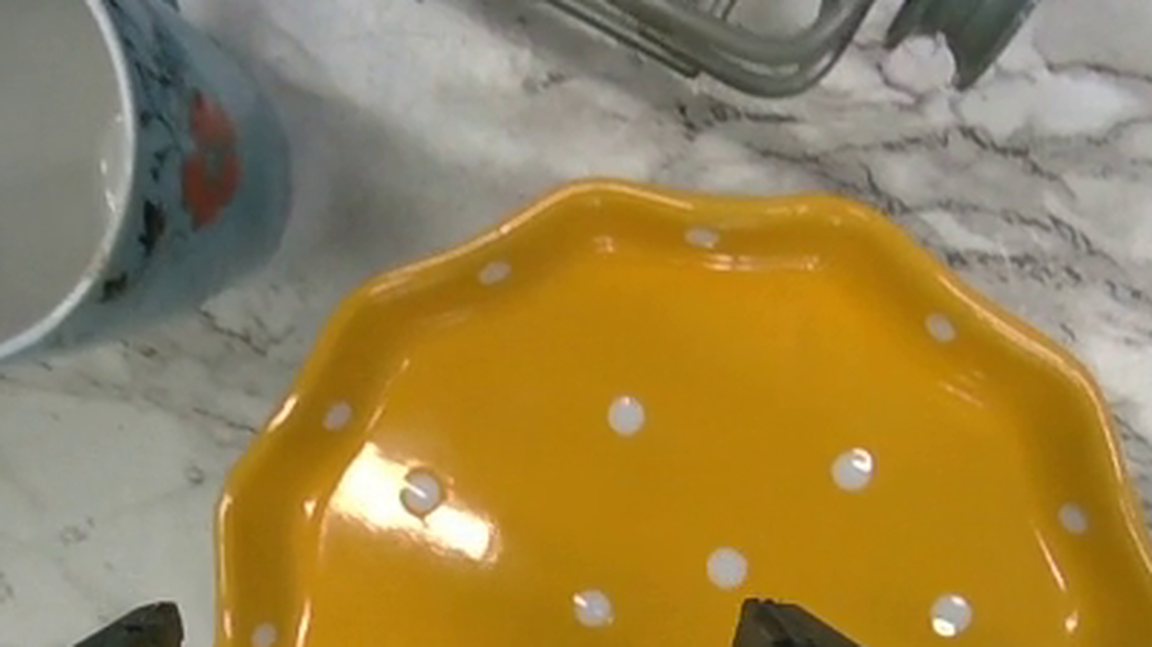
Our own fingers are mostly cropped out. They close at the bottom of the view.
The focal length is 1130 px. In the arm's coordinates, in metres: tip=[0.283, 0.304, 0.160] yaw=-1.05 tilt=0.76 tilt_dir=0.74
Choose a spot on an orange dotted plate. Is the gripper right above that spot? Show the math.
Orange dotted plate: pixel (610, 421)
Spot straight below the gripper: (577, 518)
Gap right in the picture: about 0.007 m
Gap up in the picture: about 0.021 m
Picture right, in the arm's axes = (cos(yaw), sin(yaw)) = (cos(-1.05), sin(-1.05)) = (0.498, -0.867)
Picture up, in the arm's axes = (-sin(yaw), cos(yaw)) = (0.867, 0.498)
Move = gap right * picture right + gap up * picture up = 0.007 * (0.498, -0.867) + 0.021 * (0.867, 0.498) = (0.022, 0.004) m
New position = tip + move = (0.283, 0.304) + (0.022, 0.004) = (0.305, 0.308) m
Distance to move = sqrt(0.022^2 + 0.004^2) = 0.022 m
Lined up (within 0.02 m)? 0.022 >= 0.02, so no
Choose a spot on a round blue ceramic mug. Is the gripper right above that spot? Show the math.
Round blue ceramic mug: pixel (4, 162)
Spot straight below the gripper: (577, 518)
Gap right in the picture: about -0.124 m
Gap up in the picture: about 0.079 m
Picture right, in the arm's axes = (cos(yaw), sin(yaw)) = (cos(-1.05), sin(-1.05)) = (0.498, -0.867)
Picture up, in the arm's axes = (-sin(yaw), cos(yaw)) = (0.867, 0.498)
Move = gap right * picture right + gap up * picture up = -0.124 * (0.498, -0.867) + 0.079 * (0.867, 0.498) = (0.007, 0.147) m
New position = tip + move = (0.283, 0.304) + (0.007, 0.147) = (0.290, 0.451) m
Distance to move = sqrt(0.007^2 + 0.147^2) = 0.147 m
Lined up (within 0.02 m)? 0.147 >= 0.02, so no
